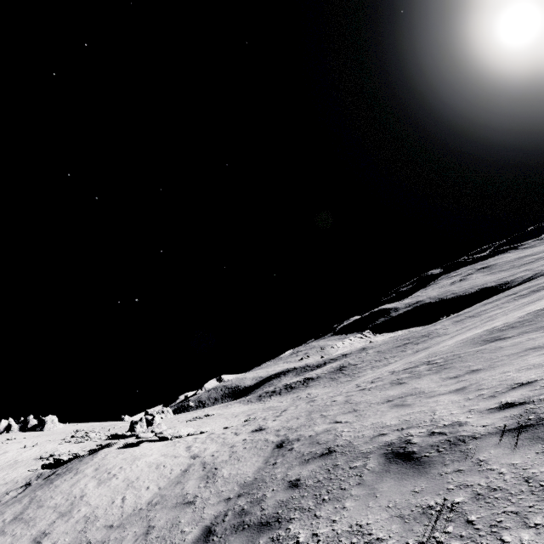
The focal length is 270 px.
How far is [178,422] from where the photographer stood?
53.0 m

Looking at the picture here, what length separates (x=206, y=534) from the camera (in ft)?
17.6

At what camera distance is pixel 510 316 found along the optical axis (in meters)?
23.0

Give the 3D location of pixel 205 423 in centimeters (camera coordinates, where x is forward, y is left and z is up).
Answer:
(4372, 1072, -2439)

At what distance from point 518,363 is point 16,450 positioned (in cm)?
5869

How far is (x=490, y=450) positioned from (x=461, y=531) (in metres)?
1.39

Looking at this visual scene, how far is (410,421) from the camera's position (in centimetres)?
586

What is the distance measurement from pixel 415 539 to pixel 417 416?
4.01 meters

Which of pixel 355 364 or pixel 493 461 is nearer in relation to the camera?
pixel 493 461

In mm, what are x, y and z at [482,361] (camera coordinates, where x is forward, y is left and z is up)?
(9414, -7281, -3104)

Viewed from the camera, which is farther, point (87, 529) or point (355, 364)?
point (355, 364)

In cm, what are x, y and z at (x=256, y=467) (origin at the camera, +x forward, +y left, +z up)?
(809, 47, -580)

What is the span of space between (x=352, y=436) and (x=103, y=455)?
14.6m

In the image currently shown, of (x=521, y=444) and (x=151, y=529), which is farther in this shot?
(x=151, y=529)

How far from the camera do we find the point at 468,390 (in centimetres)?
657

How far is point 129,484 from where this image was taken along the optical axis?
10.2 m

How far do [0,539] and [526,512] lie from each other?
13393 mm

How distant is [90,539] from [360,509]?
8353 millimetres

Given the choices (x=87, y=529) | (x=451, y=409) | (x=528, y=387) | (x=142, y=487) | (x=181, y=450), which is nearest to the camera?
(x=528, y=387)

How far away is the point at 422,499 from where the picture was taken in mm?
3107

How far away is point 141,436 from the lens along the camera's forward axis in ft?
53.0

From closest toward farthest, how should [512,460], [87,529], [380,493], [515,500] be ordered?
1. [515,500]
2. [512,460]
3. [380,493]
4. [87,529]

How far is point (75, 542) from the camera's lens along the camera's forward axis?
24.2 feet
